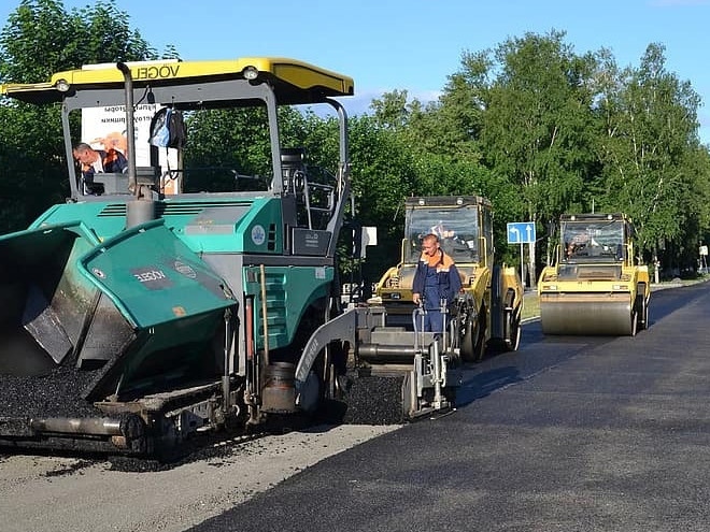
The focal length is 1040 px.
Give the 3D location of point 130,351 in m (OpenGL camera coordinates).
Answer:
(-1.54, -0.59, -7.04)

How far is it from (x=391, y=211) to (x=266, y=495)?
21.1m

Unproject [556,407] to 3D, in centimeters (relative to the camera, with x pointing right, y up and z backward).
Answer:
(212, -149, -1101)

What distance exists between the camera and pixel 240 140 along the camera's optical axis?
395 inches

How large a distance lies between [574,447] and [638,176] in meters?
52.3

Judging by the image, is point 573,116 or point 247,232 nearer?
point 247,232

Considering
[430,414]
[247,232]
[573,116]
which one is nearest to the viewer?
[247,232]

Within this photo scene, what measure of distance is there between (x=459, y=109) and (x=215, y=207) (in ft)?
194

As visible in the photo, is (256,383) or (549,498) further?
(256,383)

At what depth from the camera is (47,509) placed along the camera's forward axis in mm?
6434

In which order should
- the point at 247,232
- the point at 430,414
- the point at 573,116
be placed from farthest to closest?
the point at 573,116
the point at 430,414
the point at 247,232

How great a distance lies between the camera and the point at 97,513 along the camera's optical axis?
6.34m

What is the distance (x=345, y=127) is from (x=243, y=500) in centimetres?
424

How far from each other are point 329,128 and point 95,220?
1317cm

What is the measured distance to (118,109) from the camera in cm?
896

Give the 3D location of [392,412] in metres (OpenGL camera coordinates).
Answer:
(0.35, -1.39, -9.85)

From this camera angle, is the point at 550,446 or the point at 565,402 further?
the point at 565,402

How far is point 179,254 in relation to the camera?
26.0 feet

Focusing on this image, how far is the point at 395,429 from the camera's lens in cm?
954

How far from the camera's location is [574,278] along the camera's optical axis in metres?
22.1

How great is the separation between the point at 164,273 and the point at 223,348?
875mm

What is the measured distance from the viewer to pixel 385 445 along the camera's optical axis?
863 cm

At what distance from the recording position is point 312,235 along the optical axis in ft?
30.4
